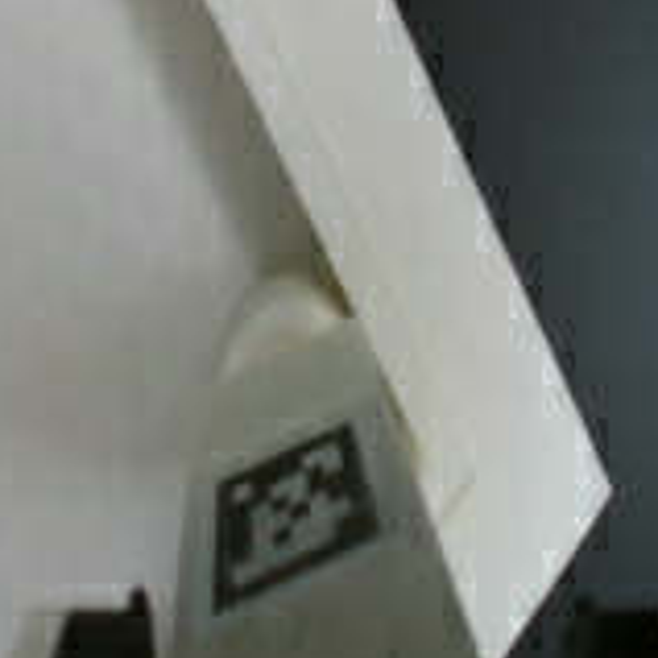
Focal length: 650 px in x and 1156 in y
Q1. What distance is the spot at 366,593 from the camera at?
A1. 7.6 cm

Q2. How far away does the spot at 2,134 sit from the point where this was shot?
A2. 14.6 cm

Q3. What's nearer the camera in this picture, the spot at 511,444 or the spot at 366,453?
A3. the spot at 366,453

